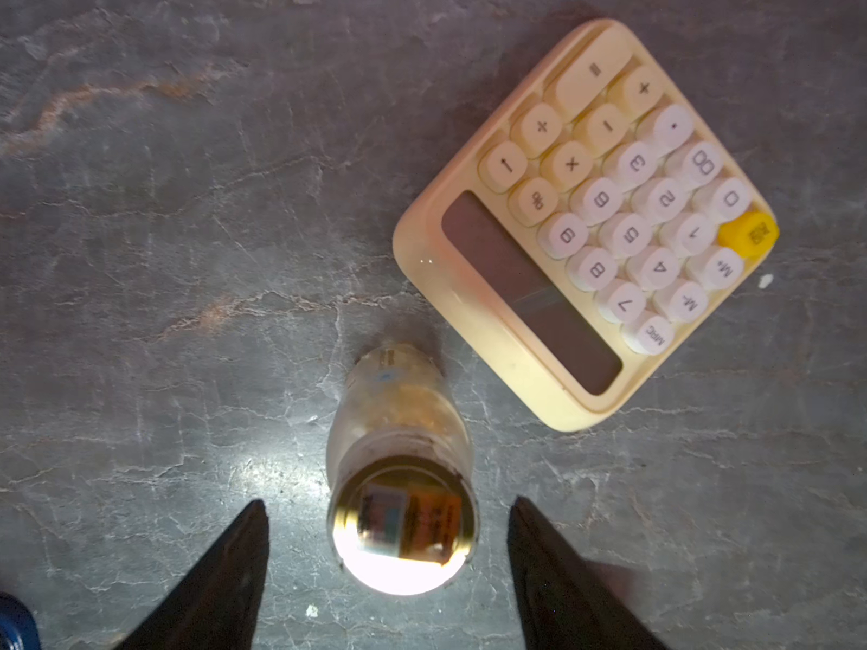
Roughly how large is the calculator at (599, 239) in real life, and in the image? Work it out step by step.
Physical span ≈ 12.6 cm
Edge pixels: (484, 124), (692, 331)
Span in pixels = sqrt((692 - 484)^2 + (331 - 124)^2) = 293 px
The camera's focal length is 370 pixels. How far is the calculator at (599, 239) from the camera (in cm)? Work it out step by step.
Depth = focal length * physical span / span in pixels = 370 * 12.6 / 293 = 15.9 cm
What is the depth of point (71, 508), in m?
0.196
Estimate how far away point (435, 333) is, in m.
0.184
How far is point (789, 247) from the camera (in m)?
0.178
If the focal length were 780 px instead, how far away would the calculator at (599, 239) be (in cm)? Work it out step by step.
Depth = focal length * physical span / span in pixels = 780 * 12.6 / 293 = 33.5 cm
